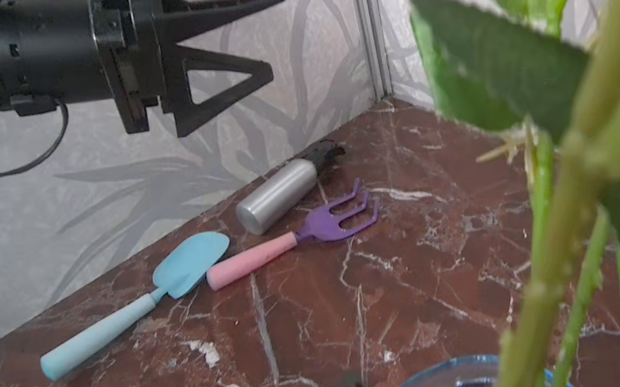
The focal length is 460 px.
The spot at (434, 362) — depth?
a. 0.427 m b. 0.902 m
a
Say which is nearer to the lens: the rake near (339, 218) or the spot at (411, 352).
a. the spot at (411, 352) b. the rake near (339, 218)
a
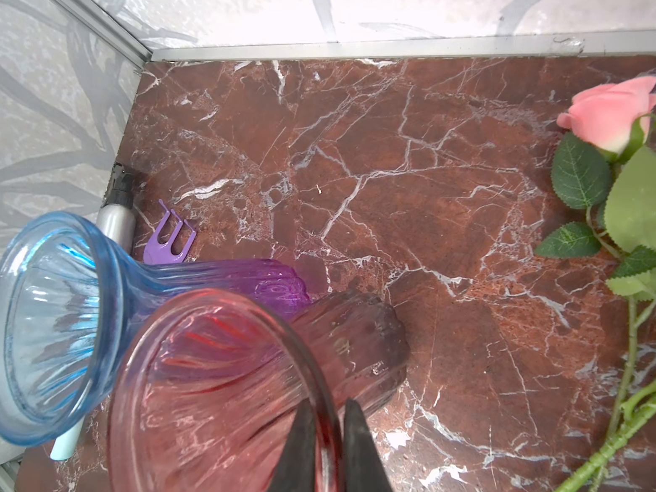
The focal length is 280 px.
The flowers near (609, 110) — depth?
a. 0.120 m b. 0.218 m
b
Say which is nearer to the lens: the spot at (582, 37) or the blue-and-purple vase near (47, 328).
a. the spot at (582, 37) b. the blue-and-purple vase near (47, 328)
b
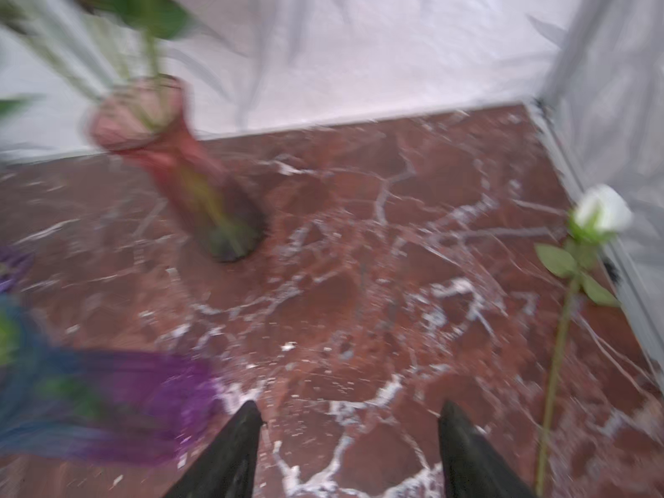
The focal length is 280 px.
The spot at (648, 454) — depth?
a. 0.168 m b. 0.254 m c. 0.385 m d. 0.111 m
b
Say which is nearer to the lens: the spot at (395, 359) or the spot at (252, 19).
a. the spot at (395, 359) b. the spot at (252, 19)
a
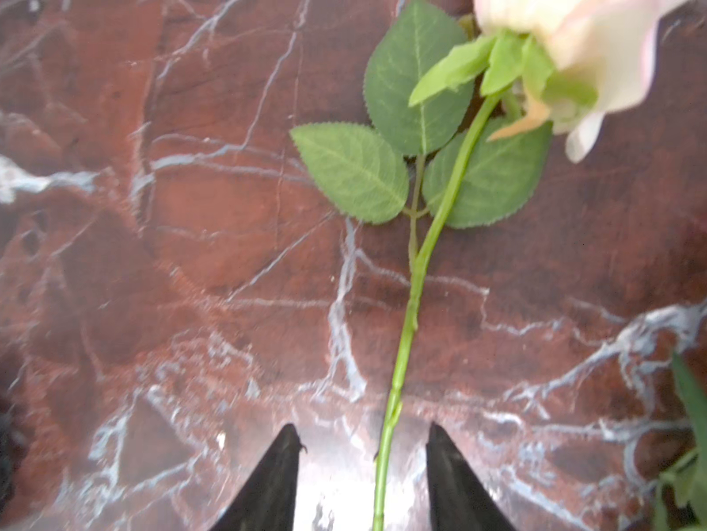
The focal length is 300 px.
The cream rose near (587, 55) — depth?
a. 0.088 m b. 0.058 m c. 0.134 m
a
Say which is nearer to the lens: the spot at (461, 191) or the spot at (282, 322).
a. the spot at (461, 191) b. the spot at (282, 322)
a
